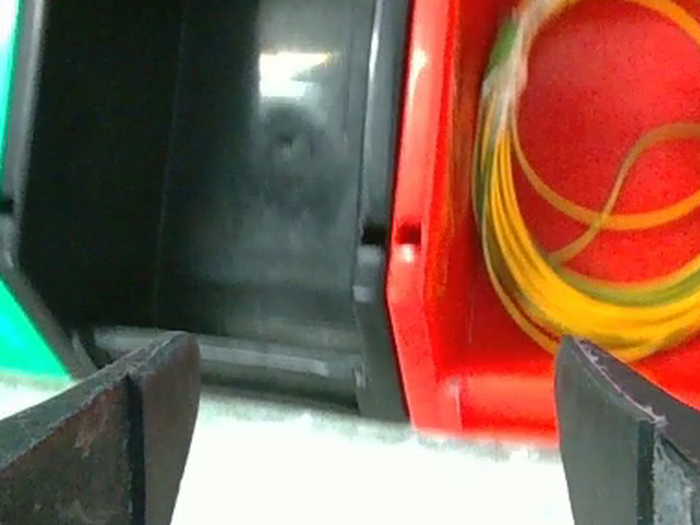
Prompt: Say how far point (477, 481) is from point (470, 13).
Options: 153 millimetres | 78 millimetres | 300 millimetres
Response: 153 millimetres

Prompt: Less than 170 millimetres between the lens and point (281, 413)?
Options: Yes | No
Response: No

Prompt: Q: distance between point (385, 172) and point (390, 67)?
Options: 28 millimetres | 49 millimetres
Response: 28 millimetres

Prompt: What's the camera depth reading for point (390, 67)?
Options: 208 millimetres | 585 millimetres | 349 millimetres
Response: 208 millimetres

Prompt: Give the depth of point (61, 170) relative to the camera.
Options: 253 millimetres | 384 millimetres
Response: 253 millimetres

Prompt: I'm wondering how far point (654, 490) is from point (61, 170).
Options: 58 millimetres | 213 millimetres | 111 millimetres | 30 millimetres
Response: 213 millimetres

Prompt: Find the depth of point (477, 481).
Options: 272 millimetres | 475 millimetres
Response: 272 millimetres

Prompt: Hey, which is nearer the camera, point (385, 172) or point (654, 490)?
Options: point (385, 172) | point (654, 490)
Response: point (654, 490)

